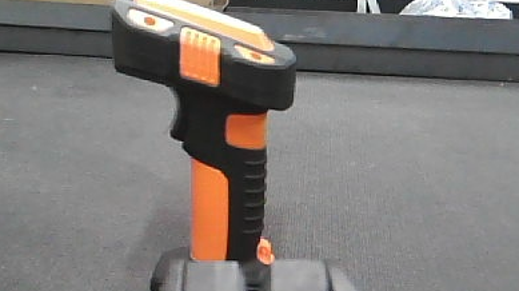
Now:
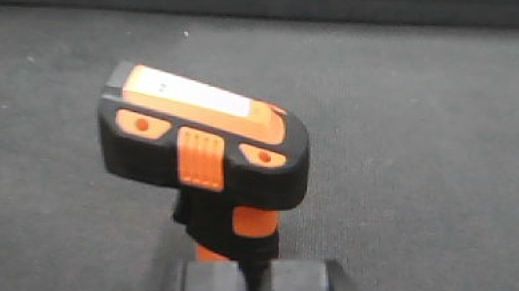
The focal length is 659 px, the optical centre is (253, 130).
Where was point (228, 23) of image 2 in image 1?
hidden
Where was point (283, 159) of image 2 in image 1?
[272, 60]
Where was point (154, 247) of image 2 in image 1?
[147, 218]
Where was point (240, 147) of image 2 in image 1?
[235, 47]
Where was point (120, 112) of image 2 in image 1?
[131, 11]
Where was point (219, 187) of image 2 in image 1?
[215, 82]
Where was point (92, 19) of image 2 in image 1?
[94, 64]
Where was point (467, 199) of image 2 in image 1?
[445, 192]
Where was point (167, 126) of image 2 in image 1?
[171, 24]
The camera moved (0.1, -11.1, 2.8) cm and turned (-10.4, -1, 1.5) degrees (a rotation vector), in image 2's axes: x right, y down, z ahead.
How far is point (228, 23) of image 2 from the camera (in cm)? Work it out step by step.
Match in image 1: hidden, so can't triangulate
Depth ≈ 88.2 cm
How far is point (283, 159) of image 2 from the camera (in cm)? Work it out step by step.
Match in image 1: (272, 60)
Lens distortion: small
Without the rotation = (272, 60) rotated by (10.4, 1, -1.5) degrees = (281, -65)
Parallax in y = -65 - 159 = -224 px
Pixels from centre = -65 - 130 = -195 px
Depth = (focal length * move down - pixels from centre * move ahead) / parallax = (659 * (-11.1) - (-195) * 2.8) / (-224) = (-7314.9 - (-546)) / (-224) = -6768.9 / (-224) = 30.2 cm
